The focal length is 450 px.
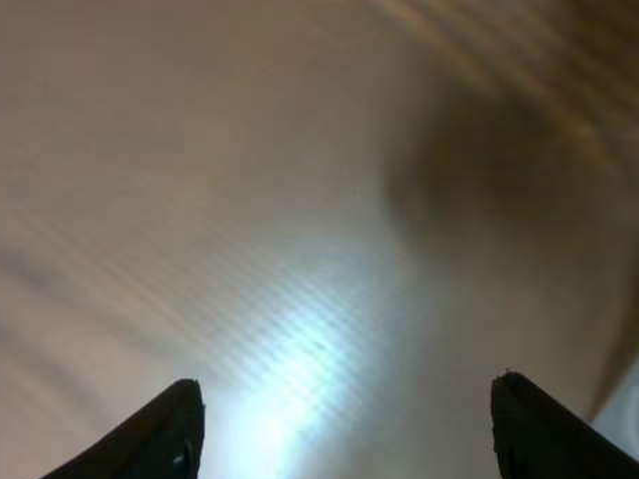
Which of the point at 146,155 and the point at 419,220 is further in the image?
the point at 146,155

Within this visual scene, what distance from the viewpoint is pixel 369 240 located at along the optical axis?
0.202 m

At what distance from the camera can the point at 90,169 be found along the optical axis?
0.747 ft

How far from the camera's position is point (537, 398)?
7.6 cm

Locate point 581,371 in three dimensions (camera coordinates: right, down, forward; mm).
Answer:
(116, 59, 188)

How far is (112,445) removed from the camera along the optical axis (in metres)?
0.069

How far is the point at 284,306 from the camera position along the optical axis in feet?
0.703

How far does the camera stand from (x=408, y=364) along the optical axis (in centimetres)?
20.5

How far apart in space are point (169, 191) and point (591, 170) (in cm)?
18.9

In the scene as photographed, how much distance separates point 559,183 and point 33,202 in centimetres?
24.8

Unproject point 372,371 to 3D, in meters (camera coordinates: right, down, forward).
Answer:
(0.025, 0.062, 0.209)

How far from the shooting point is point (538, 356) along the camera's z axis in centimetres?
19.2

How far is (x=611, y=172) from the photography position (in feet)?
0.580

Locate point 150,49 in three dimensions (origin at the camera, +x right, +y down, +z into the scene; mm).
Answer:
(-77, -88, 214)

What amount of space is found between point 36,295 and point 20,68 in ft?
0.365

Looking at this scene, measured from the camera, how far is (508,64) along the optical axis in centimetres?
18.1

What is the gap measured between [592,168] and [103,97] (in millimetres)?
224

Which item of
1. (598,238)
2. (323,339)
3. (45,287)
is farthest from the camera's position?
(45,287)

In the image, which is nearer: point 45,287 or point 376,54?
point 376,54

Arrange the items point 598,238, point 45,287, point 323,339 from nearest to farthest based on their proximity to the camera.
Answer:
1. point 598,238
2. point 323,339
3. point 45,287

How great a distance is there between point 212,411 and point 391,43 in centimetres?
19.3

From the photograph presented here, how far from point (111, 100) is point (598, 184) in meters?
0.223

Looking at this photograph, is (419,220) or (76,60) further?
(76,60)
